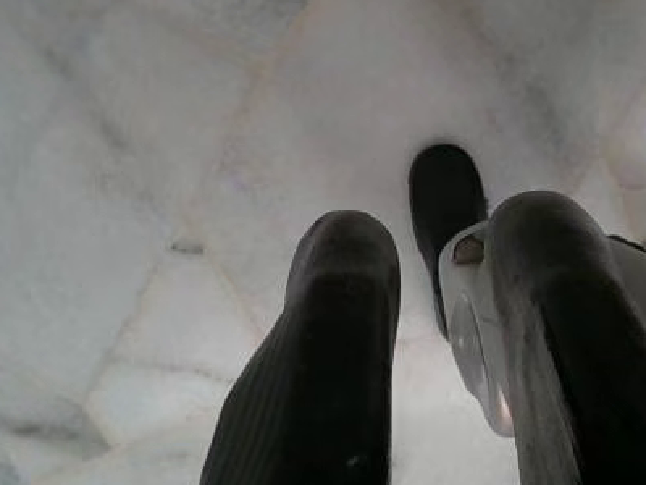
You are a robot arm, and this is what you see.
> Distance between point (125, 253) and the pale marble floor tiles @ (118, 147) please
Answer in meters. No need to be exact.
roughly 0.10 m
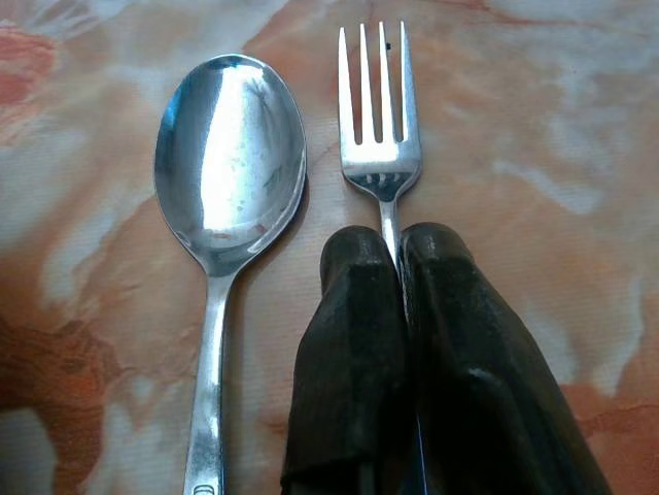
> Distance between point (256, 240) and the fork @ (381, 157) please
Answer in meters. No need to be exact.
roughly 0.04 m
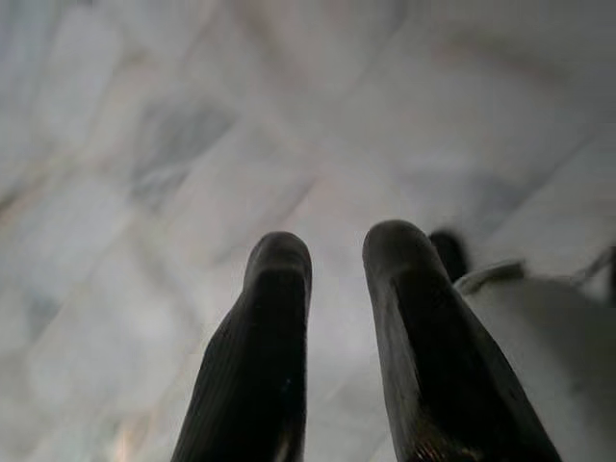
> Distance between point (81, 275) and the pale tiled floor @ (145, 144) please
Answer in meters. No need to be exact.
roughly 0.31 m
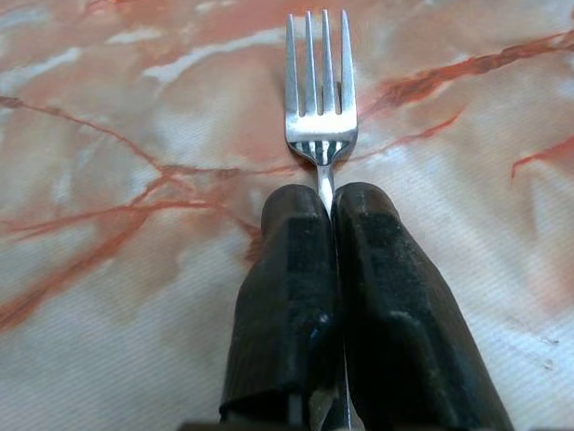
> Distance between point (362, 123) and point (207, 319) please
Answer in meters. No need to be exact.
roughly 0.08 m
